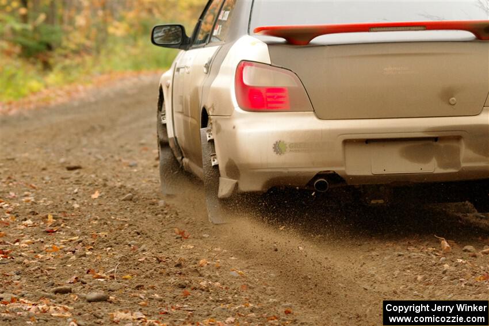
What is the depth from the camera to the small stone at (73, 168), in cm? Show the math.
Edge pixels: (65, 168), (82, 167)
Actual size across the view: about 19.9 cm
Size in pixels = sqrt((82 - 65)^2 + (168 - 167)^2) = 17 px
Focal length: about 1500 px
Distance = focal length * actual size / size in pixels = 1500 * 19.9 / 17 = 1755.9 cm
